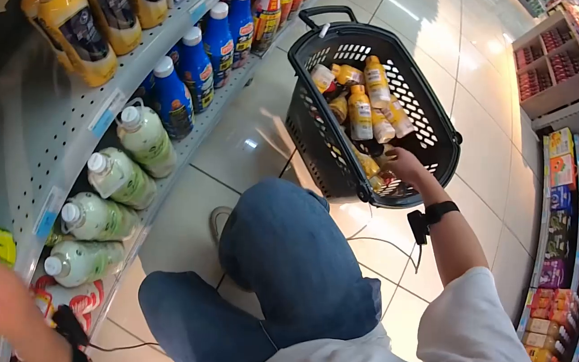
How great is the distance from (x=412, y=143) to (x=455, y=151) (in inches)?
6.31

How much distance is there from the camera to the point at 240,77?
0.782 m

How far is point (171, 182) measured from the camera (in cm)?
69.1

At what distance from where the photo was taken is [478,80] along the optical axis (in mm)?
1395

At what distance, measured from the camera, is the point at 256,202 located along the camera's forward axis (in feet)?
1.222

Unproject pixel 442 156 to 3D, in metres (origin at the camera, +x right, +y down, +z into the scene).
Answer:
(0.430, -0.078, 0.692)

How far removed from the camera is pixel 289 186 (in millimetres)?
390

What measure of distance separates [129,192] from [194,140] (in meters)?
0.278

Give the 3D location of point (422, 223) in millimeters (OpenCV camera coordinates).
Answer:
(262, 78, 491)

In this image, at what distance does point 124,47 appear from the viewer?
333 millimetres

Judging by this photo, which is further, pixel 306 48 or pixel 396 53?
pixel 396 53

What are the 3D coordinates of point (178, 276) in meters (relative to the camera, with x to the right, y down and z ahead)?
(-0.270, 0.230, 0.602)

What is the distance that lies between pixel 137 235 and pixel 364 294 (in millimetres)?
544

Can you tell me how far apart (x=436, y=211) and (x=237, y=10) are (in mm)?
612

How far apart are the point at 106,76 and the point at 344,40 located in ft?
1.998

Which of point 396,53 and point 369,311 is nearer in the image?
point 369,311

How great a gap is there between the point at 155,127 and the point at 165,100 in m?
0.096

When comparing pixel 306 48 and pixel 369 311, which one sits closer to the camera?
pixel 369 311

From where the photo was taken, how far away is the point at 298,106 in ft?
2.839

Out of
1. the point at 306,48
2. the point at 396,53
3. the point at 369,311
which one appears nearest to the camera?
the point at 369,311

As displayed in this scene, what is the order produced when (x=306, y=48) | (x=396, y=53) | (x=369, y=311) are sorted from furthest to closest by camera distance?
(x=396, y=53) > (x=306, y=48) > (x=369, y=311)

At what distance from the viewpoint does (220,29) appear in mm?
542

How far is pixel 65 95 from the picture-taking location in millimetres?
317
